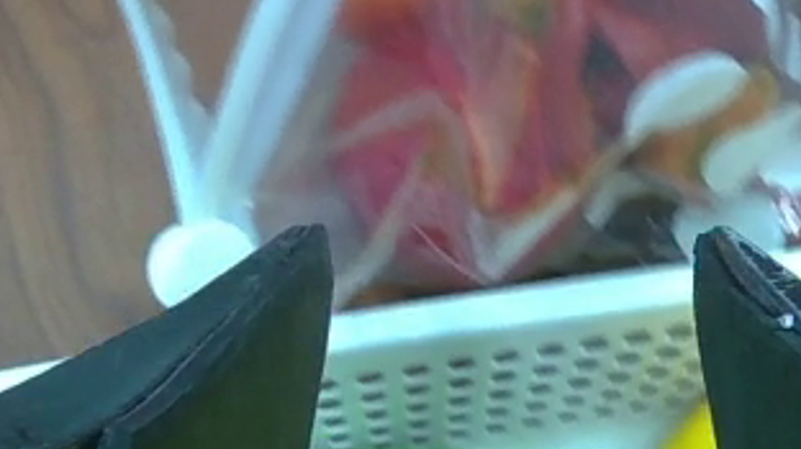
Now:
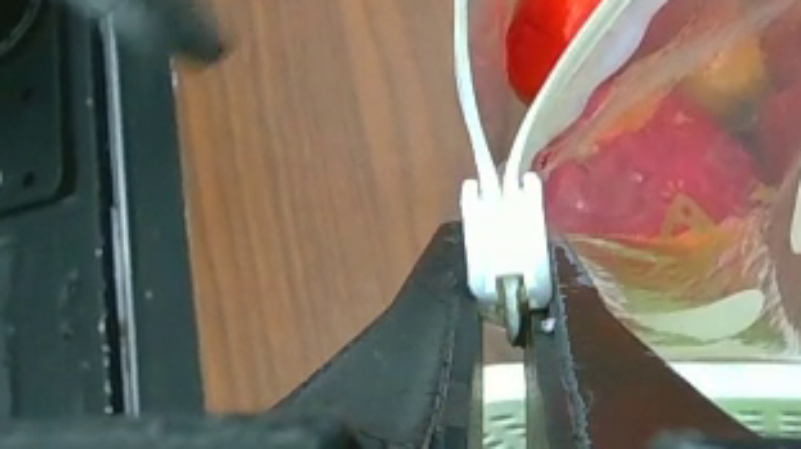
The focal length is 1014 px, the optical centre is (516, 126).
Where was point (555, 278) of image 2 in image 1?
moved
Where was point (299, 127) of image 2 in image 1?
out of view
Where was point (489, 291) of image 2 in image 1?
moved
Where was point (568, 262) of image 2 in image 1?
moved
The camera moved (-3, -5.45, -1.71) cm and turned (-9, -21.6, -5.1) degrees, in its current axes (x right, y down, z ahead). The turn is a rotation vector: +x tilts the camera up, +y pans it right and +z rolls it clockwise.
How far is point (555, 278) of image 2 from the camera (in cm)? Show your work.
Same point in image 1: it moved, so can't triangulate
Estimated depth ≈ 11.8 cm
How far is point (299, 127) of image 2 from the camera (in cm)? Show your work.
Same point in image 1: out of view, so can't triangulate
Estimated depth ≈ 41.5 cm
